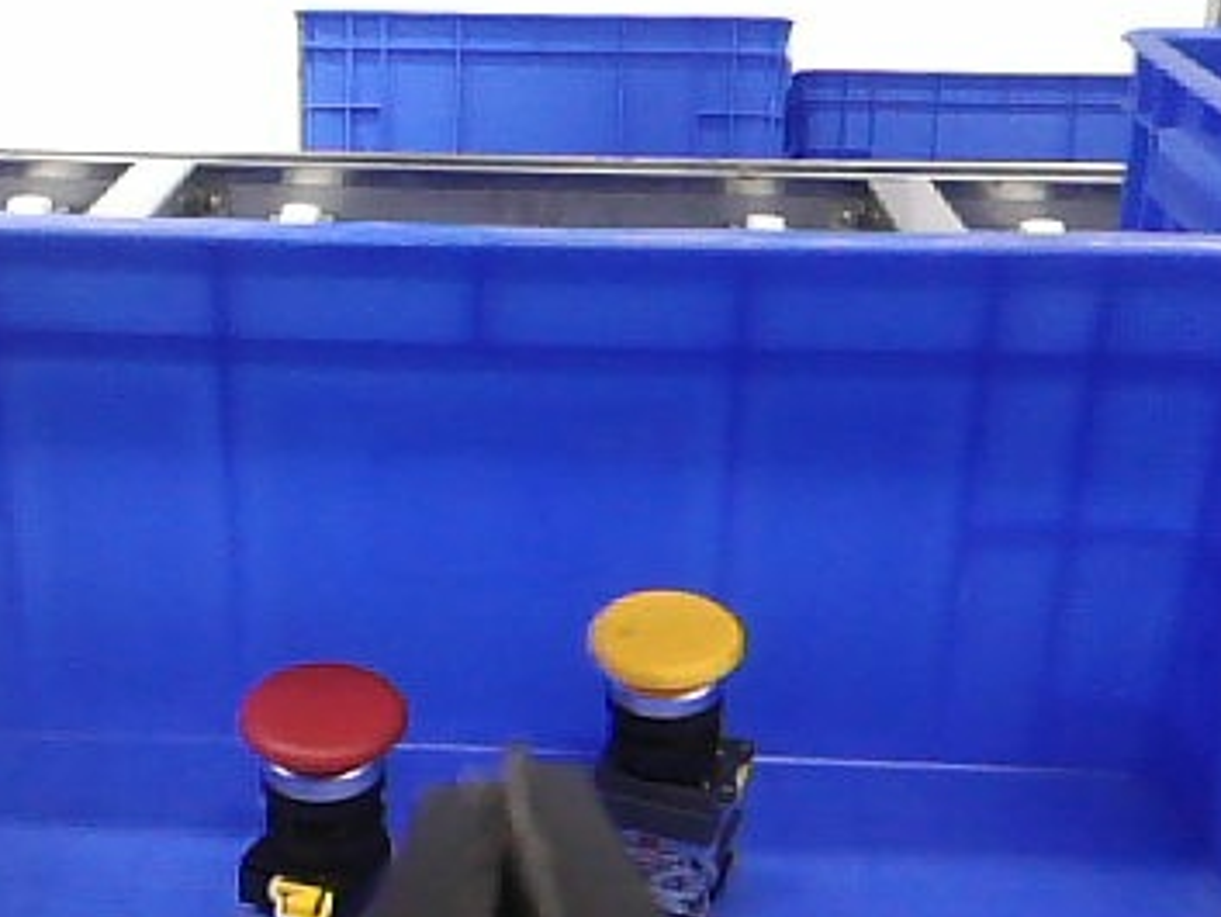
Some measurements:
Not the length, the width: how wide is the orange-yellow domed button @ <665, 645>? Tell me briefly.
Answer: Somewhere near 3.8 cm.
How far off is the red domed button @ <319, 718> from the orange-yellow domed button @ <665, 645>? Tell me briefly.
Answer: 8.6 cm or so.
